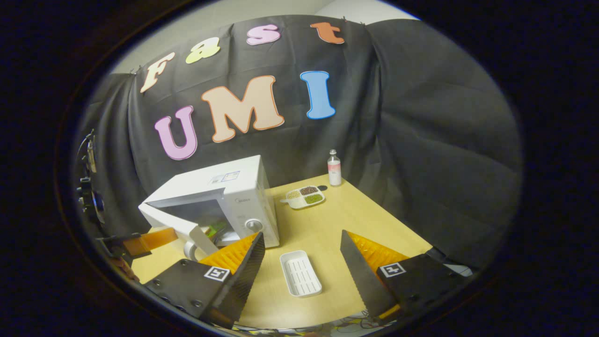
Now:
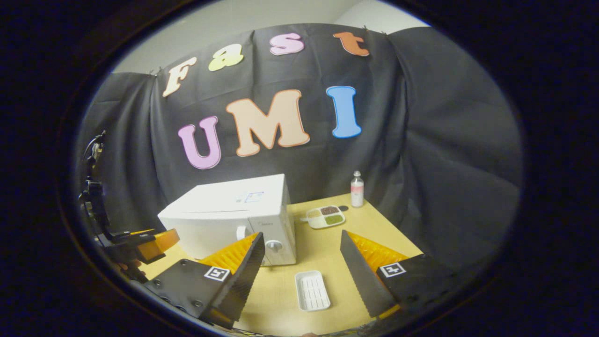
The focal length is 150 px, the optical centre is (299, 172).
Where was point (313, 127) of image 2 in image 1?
[288, 110]
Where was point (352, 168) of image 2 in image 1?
[328, 148]
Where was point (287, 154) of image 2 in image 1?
[263, 138]
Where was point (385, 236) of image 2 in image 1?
[368, 212]
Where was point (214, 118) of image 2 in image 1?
[190, 107]
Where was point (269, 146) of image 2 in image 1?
[244, 130]
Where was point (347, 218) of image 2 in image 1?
[327, 197]
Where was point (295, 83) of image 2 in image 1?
[270, 70]
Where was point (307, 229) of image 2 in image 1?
[288, 210]
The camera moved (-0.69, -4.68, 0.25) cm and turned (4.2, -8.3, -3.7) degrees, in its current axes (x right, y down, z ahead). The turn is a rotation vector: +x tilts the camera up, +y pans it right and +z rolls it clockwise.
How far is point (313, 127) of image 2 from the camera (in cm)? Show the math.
In image 1: (288, 110)
Lens distortion: too large to triangulate
Estimated depth ≈ 68.1 cm
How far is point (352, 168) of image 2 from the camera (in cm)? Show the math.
In image 1: (328, 148)
Lens distortion: small
With the camera's turn undone = (328, 148) rotated by (-4.2, 8.3, 3.7) degrees = (352, 161)
Shift in y = 161 - 168 = -7 px, too small to triangulate
Estimated depth ≈ 76.2 cm
